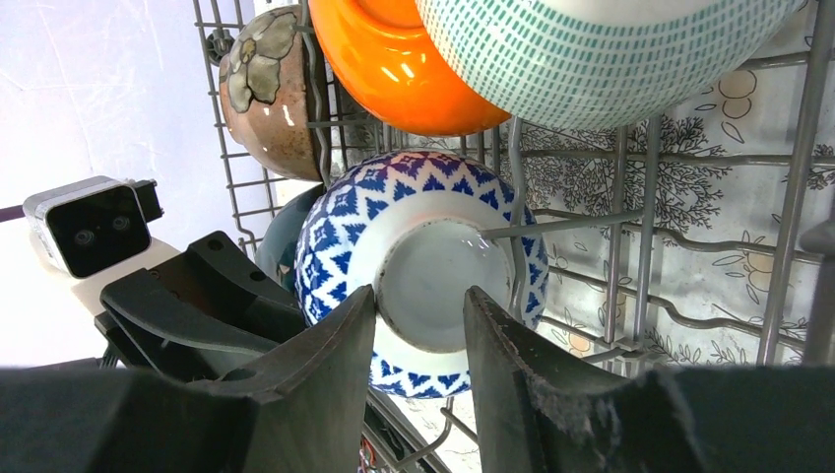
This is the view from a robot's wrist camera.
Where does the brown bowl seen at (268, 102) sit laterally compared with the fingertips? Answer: Left 97 mm
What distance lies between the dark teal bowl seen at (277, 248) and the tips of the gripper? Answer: ~184 mm
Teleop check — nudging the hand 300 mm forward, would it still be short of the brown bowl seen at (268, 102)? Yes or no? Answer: No
